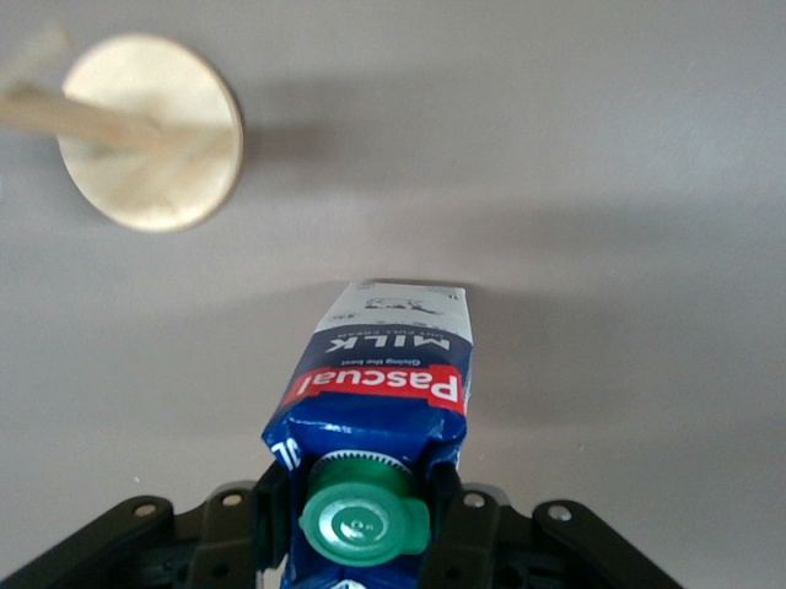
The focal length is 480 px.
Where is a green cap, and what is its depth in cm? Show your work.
Location: (361, 520)
Edge pixels: (303, 512), (428, 512)
Span in pixels = 428 - 303 = 125 px
Real span ≈ 3.3 cm
Distance from the camera = focal length × real span / span in pixels = 480 × 3.3 / 125 = 12.7 cm
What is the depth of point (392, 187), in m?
0.327
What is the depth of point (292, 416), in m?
0.135
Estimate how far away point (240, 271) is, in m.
0.345
